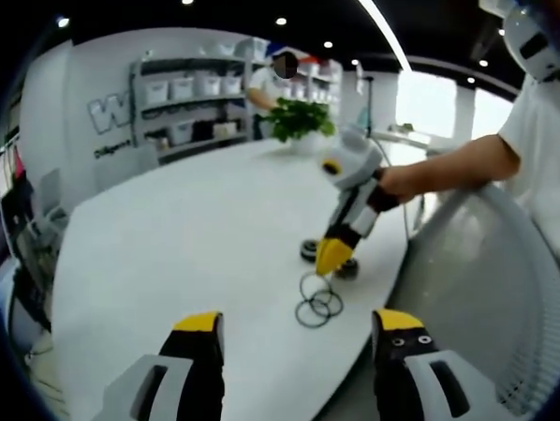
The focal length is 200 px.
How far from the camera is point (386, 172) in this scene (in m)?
0.241

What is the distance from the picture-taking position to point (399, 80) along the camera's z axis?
3613 millimetres

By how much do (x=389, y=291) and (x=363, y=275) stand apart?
0.160ft

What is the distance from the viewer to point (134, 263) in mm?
310

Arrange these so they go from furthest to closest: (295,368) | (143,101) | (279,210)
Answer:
(143,101) → (279,210) → (295,368)

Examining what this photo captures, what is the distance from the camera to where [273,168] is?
0.786m

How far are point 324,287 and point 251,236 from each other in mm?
176

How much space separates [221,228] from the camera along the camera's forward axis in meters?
0.411

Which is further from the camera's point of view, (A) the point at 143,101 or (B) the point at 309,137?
(A) the point at 143,101

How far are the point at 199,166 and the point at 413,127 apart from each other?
4.374m

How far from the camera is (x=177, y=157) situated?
2386 mm

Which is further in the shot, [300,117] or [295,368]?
[300,117]

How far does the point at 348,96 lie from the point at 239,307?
5533 millimetres

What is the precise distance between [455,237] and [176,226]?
56.3 centimetres

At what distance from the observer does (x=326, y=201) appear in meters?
0.507

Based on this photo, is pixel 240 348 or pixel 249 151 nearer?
pixel 240 348

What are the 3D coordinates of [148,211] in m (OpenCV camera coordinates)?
(-0.399, -0.002, 0.506)

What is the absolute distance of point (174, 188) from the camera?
0.654 m

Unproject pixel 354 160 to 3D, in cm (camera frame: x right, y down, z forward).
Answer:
(8.8, -6.0, 22.0)

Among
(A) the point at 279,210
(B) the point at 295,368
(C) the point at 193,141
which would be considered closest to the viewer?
(B) the point at 295,368

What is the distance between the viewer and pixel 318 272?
224 mm

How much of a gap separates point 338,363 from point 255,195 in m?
0.463

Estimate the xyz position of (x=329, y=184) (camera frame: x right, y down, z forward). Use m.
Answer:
(0.156, -0.085, 0.617)
